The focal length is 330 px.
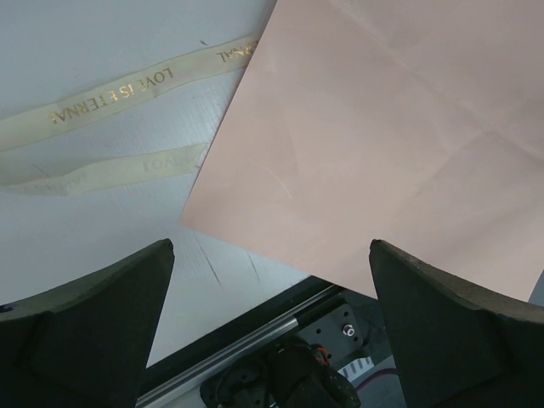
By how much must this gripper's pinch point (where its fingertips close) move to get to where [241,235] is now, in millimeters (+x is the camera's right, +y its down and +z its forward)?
(-32, 11, 200)

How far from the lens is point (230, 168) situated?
333mm

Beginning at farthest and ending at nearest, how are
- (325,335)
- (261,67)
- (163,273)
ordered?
(325,335), (261,67), (163,273)

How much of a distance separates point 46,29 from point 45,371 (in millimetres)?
298

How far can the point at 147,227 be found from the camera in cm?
31.7

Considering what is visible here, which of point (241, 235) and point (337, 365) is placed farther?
point (337, 365)

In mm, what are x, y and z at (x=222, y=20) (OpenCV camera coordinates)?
(-48, -175, 308)

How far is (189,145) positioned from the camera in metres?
0.32

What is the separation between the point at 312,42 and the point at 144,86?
0.17 meters

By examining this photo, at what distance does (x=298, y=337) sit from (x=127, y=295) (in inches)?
12.96

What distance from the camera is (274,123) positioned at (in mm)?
340

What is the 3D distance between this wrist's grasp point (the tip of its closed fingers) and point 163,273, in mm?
46

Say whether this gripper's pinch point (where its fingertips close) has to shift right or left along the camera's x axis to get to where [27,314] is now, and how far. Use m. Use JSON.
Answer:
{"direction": "left", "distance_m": 0.049}

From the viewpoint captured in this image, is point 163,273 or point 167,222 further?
point 167,222

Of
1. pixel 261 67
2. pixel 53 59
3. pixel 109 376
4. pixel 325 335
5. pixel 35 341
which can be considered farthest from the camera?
pixel 325 335

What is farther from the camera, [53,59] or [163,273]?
[53,59]

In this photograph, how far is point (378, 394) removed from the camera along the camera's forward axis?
45.8 cm

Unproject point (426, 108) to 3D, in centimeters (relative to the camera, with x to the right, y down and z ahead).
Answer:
(18.5, -12.2, 40.2)

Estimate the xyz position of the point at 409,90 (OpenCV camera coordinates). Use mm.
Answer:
(160, -140, 390)

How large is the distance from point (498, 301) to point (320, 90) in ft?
1.02

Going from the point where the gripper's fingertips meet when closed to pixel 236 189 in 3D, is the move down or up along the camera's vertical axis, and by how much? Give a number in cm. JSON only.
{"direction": "up", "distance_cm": 3.7}

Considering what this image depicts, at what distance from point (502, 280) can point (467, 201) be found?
15.3cm

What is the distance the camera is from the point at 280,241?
365 mm

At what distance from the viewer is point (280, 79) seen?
33.4 centimetres

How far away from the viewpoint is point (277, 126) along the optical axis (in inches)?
13.46

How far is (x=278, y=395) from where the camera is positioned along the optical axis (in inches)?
13.26

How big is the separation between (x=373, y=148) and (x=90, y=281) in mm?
349
